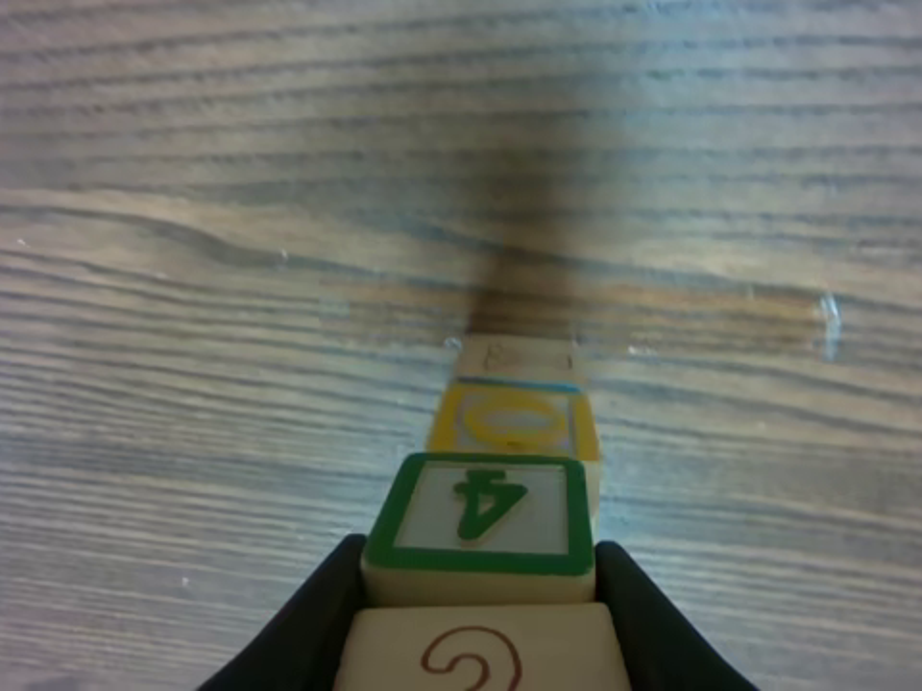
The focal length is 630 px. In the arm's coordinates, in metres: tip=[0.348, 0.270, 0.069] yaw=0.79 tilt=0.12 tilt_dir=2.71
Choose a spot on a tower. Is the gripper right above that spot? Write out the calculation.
Tower: pixel (511, 417)
Spot straight below the gripper: (514, 387)
Offset right in the picture: about 0.001 m
Offset up in the picture: about 0.008 m (measured in the arm's xy plane; from this camera angle, the point appears below the landing spot)
Picture right, in the arm's axes = (cos(yaw), sin(yaw)) = (cos(0.79), sin(0.79)) = (0.704, 0.710)
Picture up, in the arm's axes = (-sin(yaw), cos(yaw)) = (-0.710, 0.704)
Move = offset right * picture right + offset up * picture up = 0.001 * (0.704, 0.710) + 0.008 * (-0.710, 0.704) = (-0.005, 0.006) m
Goal = tip + move = (0.348, 0.270) + (-0.005, 0.006) = (0.343, 0.276) m
Length of the move = sqrt((-0.005)^2 + 0.006^2) = 0.008 m
Lined up (within 0.02 m)? 0.008 < 0.02, so yes
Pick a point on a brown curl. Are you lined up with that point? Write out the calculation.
Brown curl: pixel (477, 651)
Spot straight below the gripper: (514, 387)
Offset right in the picture: about -0.001 m
Offset up in the picture: about 0.007 m (measured in the arm's xy plane; from this camera angle, the point appears below the landing spot)
Picture right, in the arm's axes = (cos(yaw), sin(yaw)) = (cos(0.79), sin(0.79)) = (0.704, 0.710)
Picture up, in the arm's axes = (-sin(yaw), cos(yaw)) = (-0.710, 0.704)
Move = offset right * picture right + offset up * picture up = -0.001 * (0.704, 0.710) + 0.007 * (-0.710, 0.704) = (-0.006, 0.004) m
Goal = tip + move = (0.348, 0.270) + (-0.006, 0.004) = (0.342, 0.274) m
Length of the move = sqrt((-0.006)^2 + 0.004^2) = 0.007 m
Lined up (within 0.02 m)? 0.007 < 0.02, so yes
